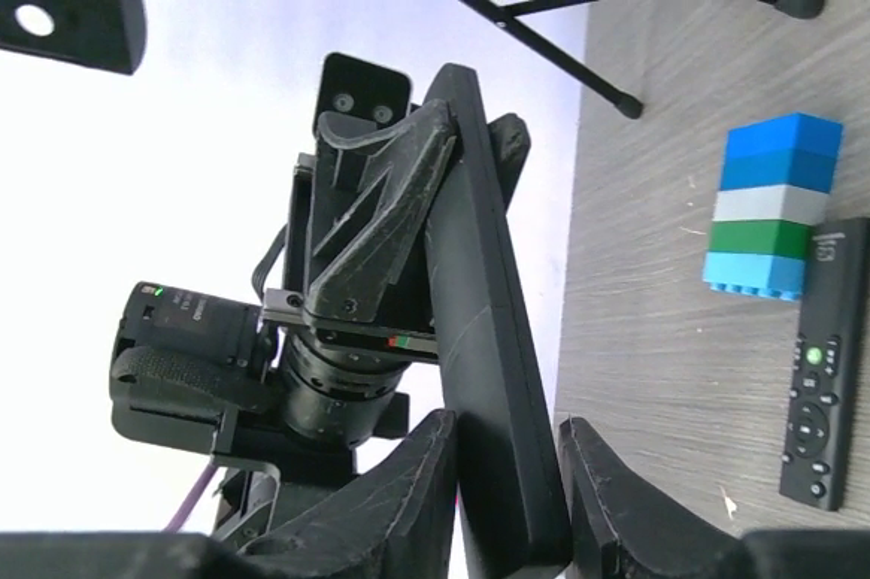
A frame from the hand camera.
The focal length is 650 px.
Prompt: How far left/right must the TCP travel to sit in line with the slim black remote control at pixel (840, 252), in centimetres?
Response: right by 16.5

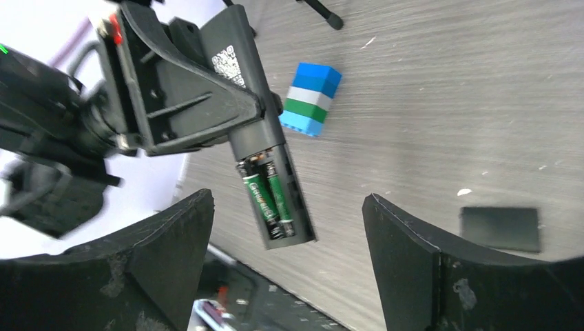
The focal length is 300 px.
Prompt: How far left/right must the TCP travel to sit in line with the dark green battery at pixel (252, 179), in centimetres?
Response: left by 2.2

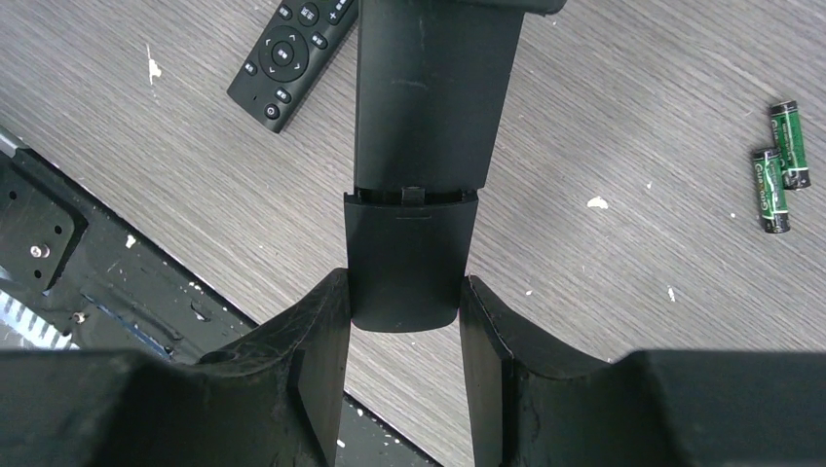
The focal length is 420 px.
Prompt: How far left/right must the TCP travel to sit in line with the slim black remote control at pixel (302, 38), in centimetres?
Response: left by 5.9

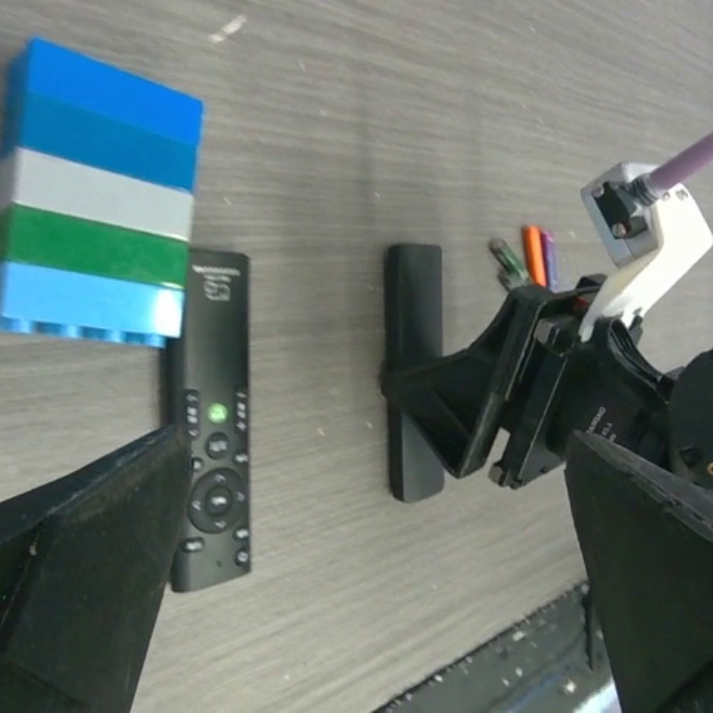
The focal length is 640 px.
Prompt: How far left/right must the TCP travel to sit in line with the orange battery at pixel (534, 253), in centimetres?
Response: right by 10.9

